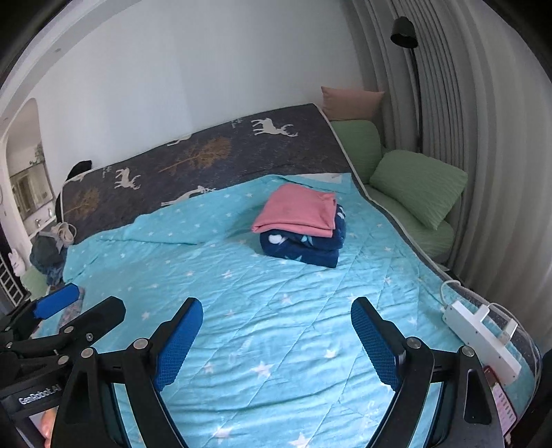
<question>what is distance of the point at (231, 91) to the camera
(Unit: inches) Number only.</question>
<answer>42.2</answer>
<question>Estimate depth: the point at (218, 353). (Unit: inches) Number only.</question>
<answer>11.1</answer>
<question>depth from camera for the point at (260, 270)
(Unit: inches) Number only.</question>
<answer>18.0</answer>
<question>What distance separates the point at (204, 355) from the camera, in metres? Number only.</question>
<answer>0.281</answer>
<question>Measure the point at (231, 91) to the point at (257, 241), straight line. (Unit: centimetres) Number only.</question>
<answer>108.6</answer>
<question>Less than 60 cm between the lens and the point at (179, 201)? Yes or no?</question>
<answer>No</answer>
